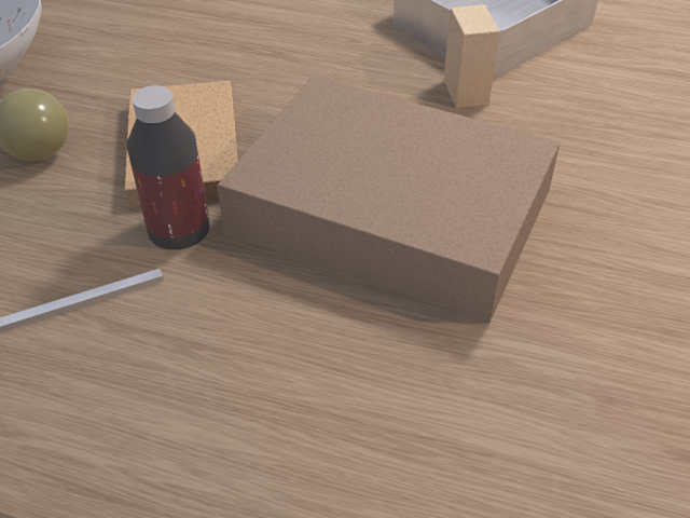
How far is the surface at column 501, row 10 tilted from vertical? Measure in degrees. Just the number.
90
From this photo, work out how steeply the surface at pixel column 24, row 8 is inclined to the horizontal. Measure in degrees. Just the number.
54
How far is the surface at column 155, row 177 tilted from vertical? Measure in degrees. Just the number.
0
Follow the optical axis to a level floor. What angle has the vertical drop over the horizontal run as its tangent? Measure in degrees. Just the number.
46
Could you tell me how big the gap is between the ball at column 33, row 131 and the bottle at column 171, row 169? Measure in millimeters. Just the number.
119
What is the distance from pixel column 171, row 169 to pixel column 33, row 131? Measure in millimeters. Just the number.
181
